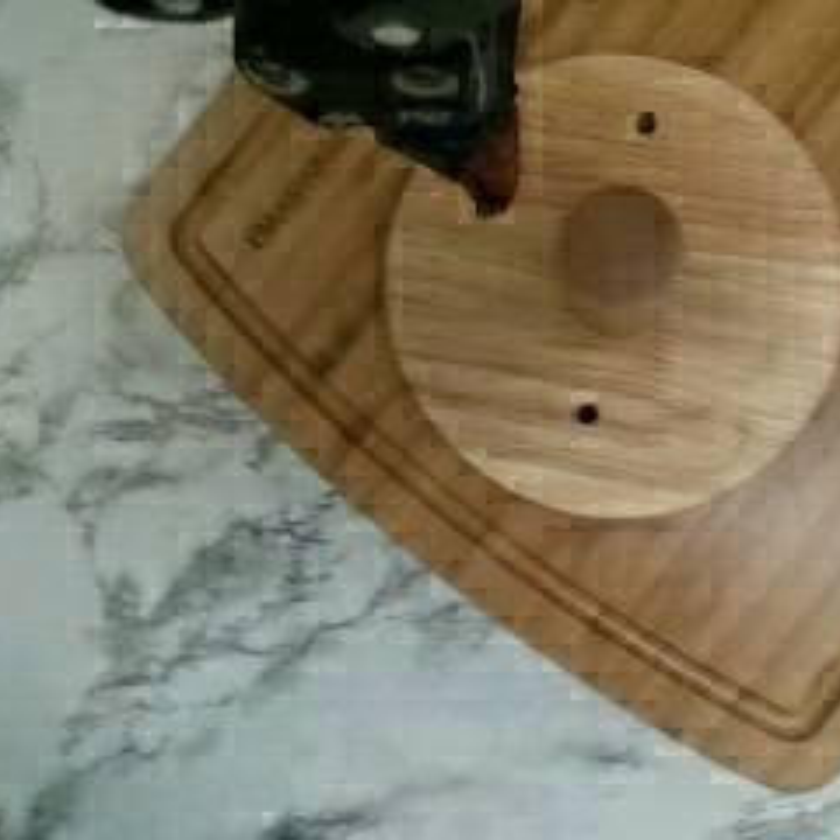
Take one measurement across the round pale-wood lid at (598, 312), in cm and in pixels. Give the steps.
Actual size ≈ 13.9 cm
Edges: (456, 442), (793, 137)
Size in pixels = √((793 - 456)² + (442 - 137)²) = 455 px
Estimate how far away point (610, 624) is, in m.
0.351
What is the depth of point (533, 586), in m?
0.351
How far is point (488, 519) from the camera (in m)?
0.351
